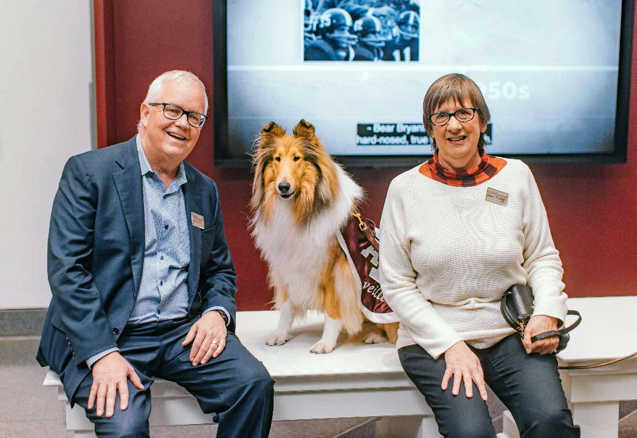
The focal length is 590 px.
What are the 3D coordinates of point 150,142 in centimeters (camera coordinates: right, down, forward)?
(-50, -23, 176)

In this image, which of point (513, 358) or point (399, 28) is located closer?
point (513, 358)

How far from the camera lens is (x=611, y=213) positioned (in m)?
3.01

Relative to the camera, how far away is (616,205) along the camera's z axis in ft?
9.88

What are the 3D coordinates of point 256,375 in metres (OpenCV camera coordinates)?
(-0.18, 0.44, 1.68)

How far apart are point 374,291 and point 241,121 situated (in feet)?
3.32

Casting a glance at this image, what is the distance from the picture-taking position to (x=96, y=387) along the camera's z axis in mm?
1540

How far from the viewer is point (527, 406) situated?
5.16 feet

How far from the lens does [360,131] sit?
269 centimetres

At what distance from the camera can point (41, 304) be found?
2.95 m

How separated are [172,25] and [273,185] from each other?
1.08 metres

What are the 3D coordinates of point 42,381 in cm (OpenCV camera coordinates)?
(-127, 75, 273)

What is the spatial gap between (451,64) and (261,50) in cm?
86

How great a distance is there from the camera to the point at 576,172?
295 cm

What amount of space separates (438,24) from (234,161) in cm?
110

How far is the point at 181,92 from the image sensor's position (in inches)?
67.6

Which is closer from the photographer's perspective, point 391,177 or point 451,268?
point 451,268

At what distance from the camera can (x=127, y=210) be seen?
5.54ft

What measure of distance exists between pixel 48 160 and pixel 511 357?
227 centimetres

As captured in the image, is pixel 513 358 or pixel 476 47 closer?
pixel 513 358

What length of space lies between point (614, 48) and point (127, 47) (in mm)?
2247
